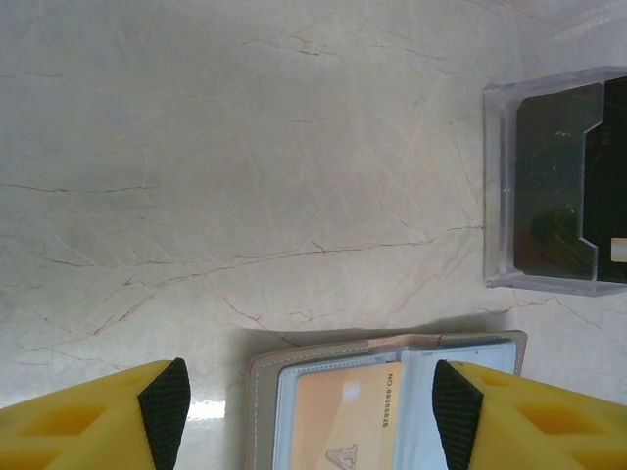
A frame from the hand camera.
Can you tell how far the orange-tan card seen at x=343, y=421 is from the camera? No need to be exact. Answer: About 6 in.
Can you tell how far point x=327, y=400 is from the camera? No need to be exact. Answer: About 6 in.
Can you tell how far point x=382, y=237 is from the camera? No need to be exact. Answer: About 7 in.
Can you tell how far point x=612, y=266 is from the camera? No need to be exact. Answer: About 7 in.
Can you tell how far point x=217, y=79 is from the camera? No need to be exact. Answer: About 5 in.
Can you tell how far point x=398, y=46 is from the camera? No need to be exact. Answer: About 7 in.
